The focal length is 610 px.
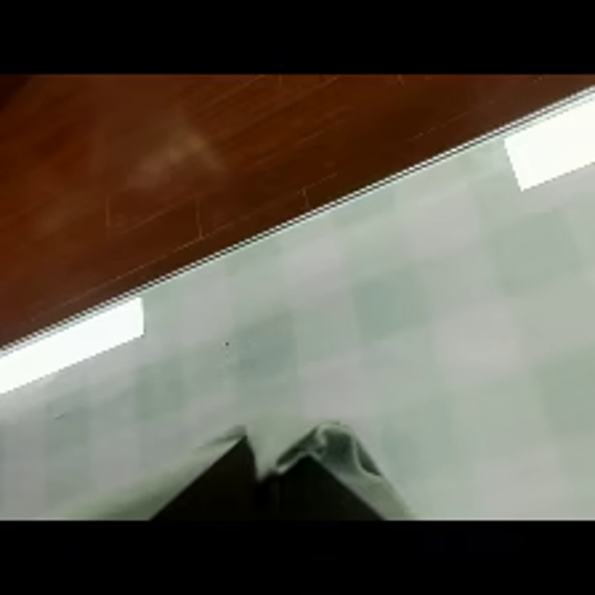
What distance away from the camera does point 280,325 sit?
0.373m

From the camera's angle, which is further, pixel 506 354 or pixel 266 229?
pixel 266 229

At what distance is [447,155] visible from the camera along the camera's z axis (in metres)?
0.365

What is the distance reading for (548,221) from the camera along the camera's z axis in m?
0.317

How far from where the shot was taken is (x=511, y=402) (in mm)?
294

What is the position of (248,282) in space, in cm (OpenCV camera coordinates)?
(-0.6, -3.1, 39.5)

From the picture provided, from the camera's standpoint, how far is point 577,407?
0.920ft

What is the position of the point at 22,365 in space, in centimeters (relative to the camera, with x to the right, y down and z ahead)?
(-18.1, 2.6, 46.8)

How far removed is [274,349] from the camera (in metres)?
0.370

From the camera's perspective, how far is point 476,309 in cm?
31.8

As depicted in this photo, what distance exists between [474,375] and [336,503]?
7.55 inches

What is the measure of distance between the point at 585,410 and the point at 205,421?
0.205m

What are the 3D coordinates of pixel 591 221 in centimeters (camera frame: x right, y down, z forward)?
(16.8, -5.5, 30.9)

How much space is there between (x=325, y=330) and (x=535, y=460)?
13.0 cm

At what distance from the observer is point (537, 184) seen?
331 mm

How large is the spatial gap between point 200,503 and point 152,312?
0.992 feet

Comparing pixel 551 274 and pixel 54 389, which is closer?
pixel 551 274

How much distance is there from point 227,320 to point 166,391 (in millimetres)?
61

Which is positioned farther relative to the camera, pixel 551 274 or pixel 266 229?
pixel 266 229

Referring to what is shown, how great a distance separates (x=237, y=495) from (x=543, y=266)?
23.8 centimetres

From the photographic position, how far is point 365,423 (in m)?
0.326
